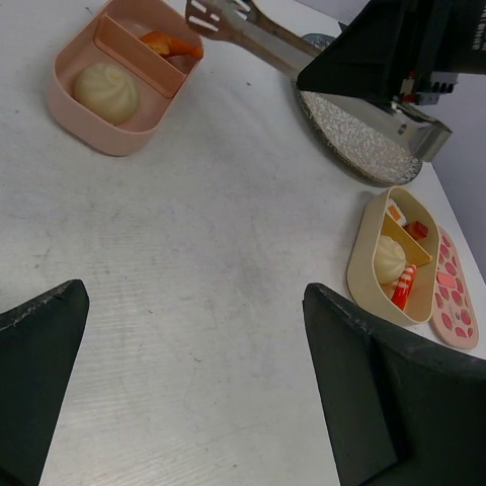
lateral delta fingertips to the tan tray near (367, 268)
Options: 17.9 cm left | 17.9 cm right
17.9 cm right
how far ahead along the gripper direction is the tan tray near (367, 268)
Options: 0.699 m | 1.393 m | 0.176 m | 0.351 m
0.176 m
